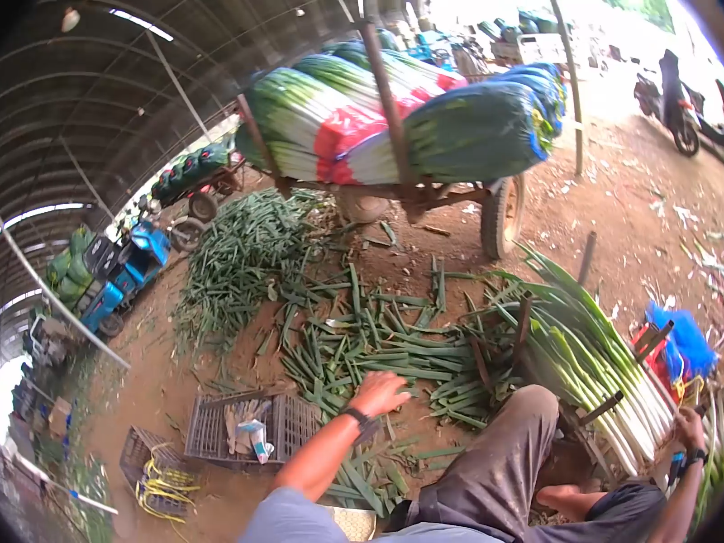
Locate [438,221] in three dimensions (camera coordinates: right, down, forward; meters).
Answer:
(0.448, -0.294, 1.579)

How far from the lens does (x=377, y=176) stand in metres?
0.834

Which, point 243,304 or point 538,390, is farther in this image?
point 243,304

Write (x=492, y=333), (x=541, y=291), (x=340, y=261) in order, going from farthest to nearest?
(x=340, y=261), (x=492, y=333), (x=541, y=291)

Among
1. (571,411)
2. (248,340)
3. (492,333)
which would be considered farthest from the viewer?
(248,340)

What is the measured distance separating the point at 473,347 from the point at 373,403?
2.027 feet

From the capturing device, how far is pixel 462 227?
147.4 cm

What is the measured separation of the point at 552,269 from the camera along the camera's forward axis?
0.863 m

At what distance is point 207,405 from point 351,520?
26.64 inches

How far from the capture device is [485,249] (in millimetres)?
1125

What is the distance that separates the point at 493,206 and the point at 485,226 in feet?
0.293

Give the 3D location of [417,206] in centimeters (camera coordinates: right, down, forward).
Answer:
(15.2, -17.9, 73.7)

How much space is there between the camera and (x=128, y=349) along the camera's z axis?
1.887 metres

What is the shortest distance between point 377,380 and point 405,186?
50.4 centimetres

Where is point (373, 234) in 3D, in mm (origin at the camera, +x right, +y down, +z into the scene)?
(69, -228, 1701)

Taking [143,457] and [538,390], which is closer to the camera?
[538,390]

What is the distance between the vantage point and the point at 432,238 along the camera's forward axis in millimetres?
1508

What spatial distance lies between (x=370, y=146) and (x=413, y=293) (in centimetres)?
72.8

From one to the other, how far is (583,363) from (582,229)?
2.858 ft

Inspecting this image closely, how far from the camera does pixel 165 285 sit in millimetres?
2454

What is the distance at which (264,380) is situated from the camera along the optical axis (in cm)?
122.8

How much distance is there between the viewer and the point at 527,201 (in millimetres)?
1384
